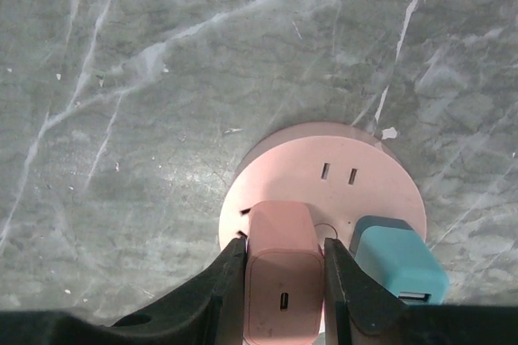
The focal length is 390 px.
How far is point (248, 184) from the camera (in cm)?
17.6
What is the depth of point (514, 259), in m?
0.229
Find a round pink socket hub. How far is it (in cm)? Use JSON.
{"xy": [322, 164], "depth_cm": 17.0}
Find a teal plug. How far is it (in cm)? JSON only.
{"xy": [395, 258], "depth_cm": 14.7}
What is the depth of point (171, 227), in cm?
21.8
